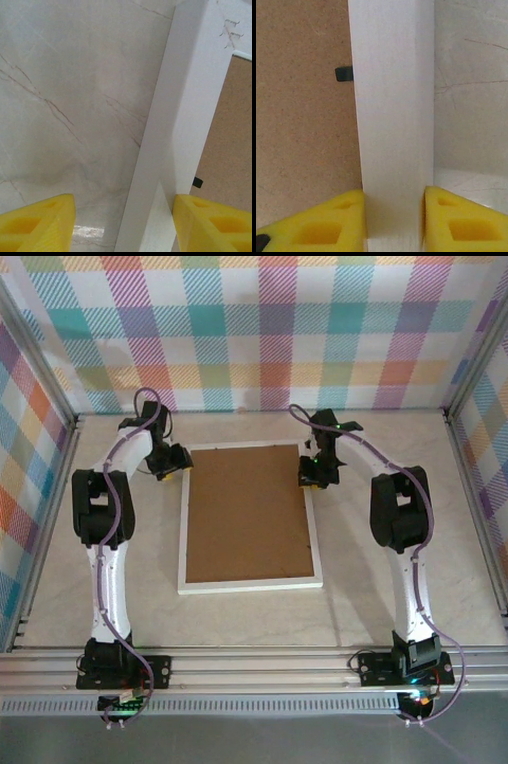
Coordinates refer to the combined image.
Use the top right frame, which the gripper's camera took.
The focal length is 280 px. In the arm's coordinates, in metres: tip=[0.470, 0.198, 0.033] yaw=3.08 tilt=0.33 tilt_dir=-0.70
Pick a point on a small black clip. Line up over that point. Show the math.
Small black clip: at (344, 74)
Where the gripper would land: (392, 204)
Gap right in the image: about -0.023 m
Gap up in the image: about 0.041 m
Image right, in the arm's axes = (cos(yaw), sin(yaw)) = (cos(3.08), sin(3.08)) = (-0.998, 0.062)
Image up, in the arm's axes = (-sin(yaw), cos(yaw)) = (-0.062, -0.998)
Move = gap right * image right + gap up * image up = -0.023 * (-0.998, 0.062) + 0.041 * (-0.062, -0.998) = (0.020, -0.042) m
Goal = tip + move = (0.470, 0.198) + (0.020, -0.042) = (0.490, 0.156) m
Distance to move = sqrt(0.020^2 + (-0.042)^2) = 0.047 m
Lined up to begin with (within 0.02 m)? 0.047 >= 0.02, so no
